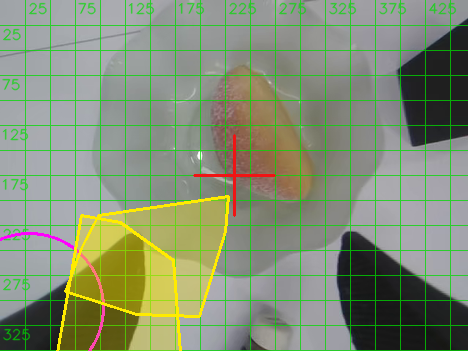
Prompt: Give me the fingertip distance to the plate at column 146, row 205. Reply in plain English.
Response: Something like 19.1cm.

